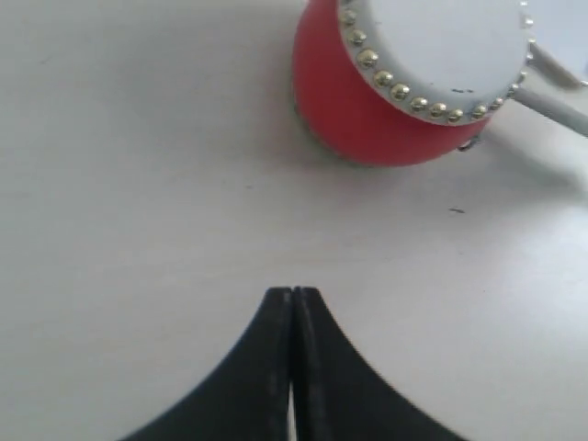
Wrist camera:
How far is the spot at [96, 372] from the spot at [299, 382]? Measure in m. Answer: The distance is about 0.204 m.
How far is the spot at [40, 46] from the spot at [539, 17]? Measure in m. Answer: The distance is about 0.412 m.
How far is the spot at [193, 380] from the spot at [466, 85]? Measure in m. Answer: The distance is about 0.227 m.
Who's closer to the camera, the spot at [299, 382] or the spot at [193, 380]? Answer: The spot at [299, 382].
Compute the depth of the spot at [40, 46] in camera coordinates. Measure in m. Answer: The depth is 0.285 m.
Find the difference in distance from the camera, the spot at [539, 17] versus the spot at [466, 85]. Measure in m. Answer: Looks like 0.179 m.
